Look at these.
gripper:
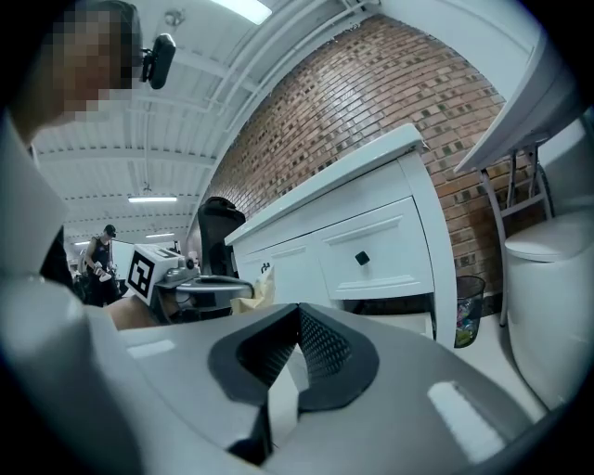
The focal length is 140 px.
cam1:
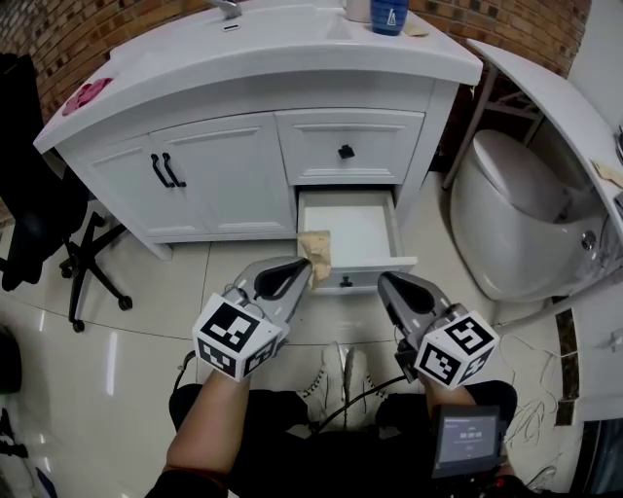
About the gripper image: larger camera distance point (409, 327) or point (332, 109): Point (332, 109)
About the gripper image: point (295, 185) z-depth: 107.0 centimetres
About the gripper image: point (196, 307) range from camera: 15.3 centimetres
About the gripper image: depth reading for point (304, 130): 95.0 centimetres
